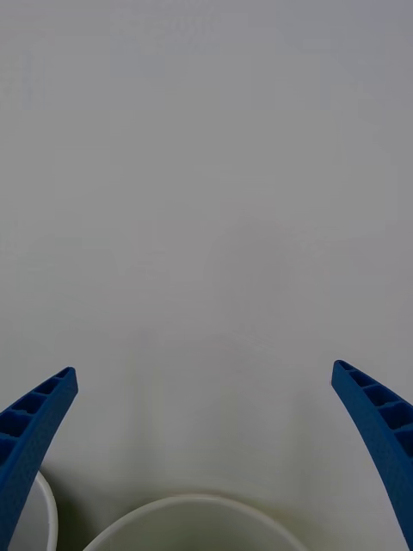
Q: Which object, the point at (269, 433) or the point at (66, 488), has more distance to the camera? Use a full sentence.
A: Given the point at (269, 433) and the point at (66, 488), the farther one from the lens is the point at (66, 488).
Q: From the camera, how far is the light green bin at (198, 504)? Use a full sentence.
A: The z-distance from the camera to the light green bin at (198, 504) is 11.0 inches.
Q: Is the point at (348, 535) at less than 20 inches from the camera? Answer yes or no.
A: Yes
